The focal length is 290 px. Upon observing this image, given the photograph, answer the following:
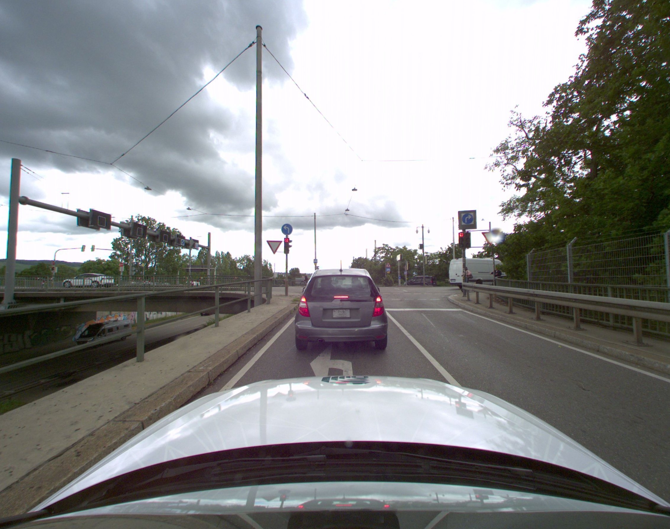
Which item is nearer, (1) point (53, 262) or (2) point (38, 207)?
(2) point (38, 207)

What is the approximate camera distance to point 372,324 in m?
5.23

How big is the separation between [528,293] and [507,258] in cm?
817

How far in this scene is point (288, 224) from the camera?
15.6 m

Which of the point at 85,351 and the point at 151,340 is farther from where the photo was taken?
the point at 151,340

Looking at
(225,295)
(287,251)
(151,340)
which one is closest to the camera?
(287,251)

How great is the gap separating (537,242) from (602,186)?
656 centimetres

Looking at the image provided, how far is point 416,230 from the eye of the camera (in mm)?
29230

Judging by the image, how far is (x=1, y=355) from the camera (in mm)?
29060

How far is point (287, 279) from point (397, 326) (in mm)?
34777

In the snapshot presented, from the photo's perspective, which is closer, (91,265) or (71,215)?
(71,215)

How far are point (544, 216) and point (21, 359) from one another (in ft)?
147

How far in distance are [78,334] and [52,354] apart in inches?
308

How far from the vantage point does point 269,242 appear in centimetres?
1533

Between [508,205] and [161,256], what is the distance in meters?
85.5

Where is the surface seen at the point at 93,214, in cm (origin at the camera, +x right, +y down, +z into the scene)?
(-1824, -375, 2220)

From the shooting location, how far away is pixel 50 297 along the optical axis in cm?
1765

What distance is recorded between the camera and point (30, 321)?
105 ft

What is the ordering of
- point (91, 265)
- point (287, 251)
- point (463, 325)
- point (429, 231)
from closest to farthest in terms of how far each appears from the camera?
point (463, 325)
point (287, 251)
point (429, 231)
point (91, 265)

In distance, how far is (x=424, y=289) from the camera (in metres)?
23.3

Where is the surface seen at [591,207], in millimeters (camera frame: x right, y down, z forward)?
(9140, -1975, 9979)

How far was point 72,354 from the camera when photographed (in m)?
30.2

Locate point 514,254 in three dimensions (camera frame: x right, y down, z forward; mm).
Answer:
(10302, -568, 16188)
